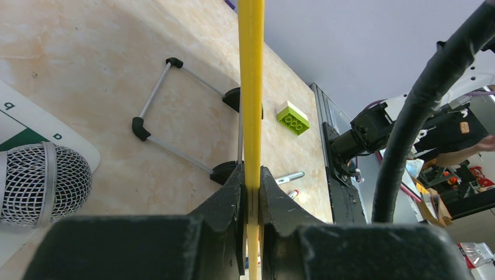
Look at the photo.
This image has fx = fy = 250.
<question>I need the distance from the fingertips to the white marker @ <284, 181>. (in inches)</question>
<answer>roughly 9.7 inches</answer>
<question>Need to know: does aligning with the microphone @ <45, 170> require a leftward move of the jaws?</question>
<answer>Yes</answer>
